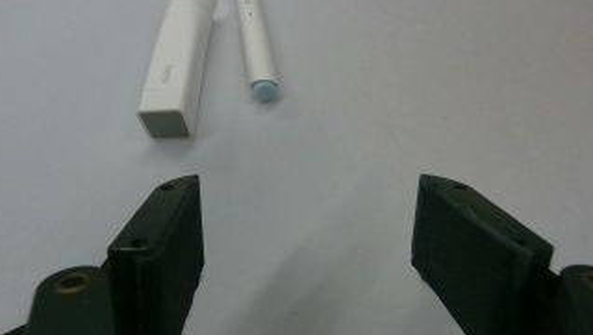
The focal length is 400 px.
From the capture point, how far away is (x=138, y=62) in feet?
0.68

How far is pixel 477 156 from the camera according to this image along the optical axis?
16.4cm

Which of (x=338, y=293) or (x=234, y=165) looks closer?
(x=338, y=293)

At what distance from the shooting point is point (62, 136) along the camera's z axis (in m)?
0.18

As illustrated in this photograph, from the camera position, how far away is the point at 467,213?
8.2 cm

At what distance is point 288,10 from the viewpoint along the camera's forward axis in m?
0.23

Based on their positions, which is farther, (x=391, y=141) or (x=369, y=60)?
(x=369, y=60)

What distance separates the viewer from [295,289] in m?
0.13

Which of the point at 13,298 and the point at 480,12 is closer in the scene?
the point at 13,298

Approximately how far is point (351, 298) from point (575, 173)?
0.10 m

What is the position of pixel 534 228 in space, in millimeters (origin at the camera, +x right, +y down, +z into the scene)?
(84, 22, 145)

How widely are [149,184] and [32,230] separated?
0.05m

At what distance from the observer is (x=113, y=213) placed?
153mm

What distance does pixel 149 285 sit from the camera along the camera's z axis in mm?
66

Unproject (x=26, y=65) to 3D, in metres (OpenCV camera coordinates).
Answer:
(-0.144, -0.055, 0.208)

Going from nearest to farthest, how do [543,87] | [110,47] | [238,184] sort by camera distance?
[238,184], [543,87], [110,47]

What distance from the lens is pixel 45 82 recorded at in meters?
0.20

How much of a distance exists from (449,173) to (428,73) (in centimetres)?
5.7

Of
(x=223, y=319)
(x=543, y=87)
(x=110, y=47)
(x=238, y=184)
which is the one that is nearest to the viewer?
(x=223, y=319)

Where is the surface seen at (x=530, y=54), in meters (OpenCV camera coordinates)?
(0.112, -0.054, 0.198)

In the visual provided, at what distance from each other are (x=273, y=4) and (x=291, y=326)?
17.8 centimetres

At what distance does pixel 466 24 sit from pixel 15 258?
231 millimetres

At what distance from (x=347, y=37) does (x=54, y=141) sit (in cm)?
15.0
